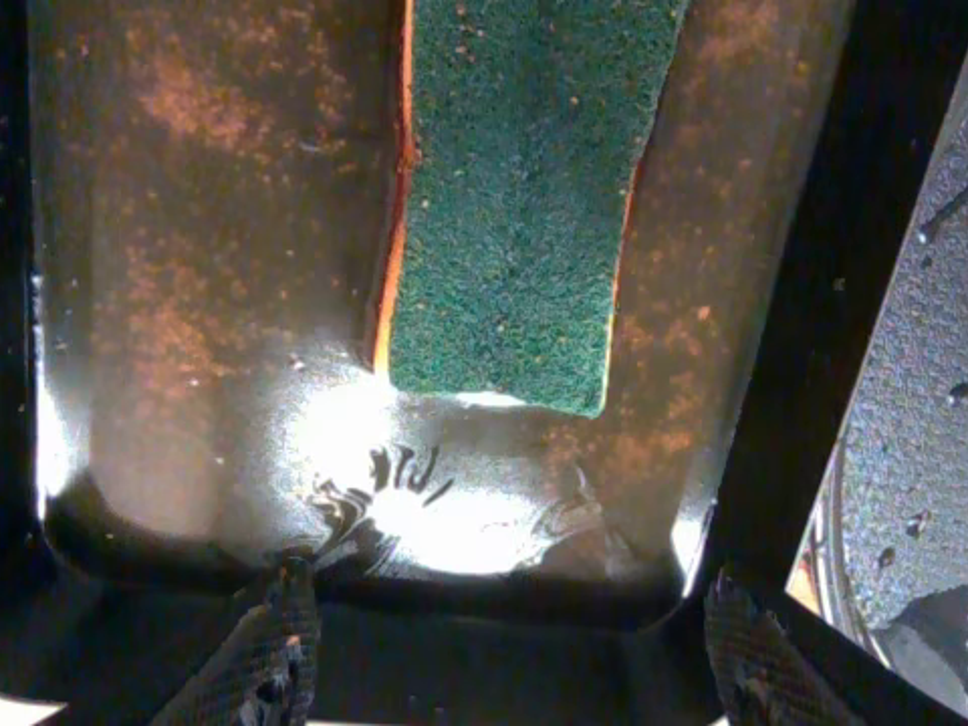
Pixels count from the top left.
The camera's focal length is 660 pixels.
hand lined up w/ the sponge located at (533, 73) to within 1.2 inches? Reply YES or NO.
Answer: NO.
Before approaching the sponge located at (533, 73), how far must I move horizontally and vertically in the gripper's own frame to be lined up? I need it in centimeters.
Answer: 0.4 to the right, 6.7 up
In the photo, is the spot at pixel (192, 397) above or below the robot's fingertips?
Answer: Above.
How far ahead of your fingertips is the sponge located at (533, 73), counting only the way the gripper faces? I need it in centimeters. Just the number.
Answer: 6.1
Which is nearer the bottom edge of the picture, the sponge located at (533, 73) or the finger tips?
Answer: The finger tips.
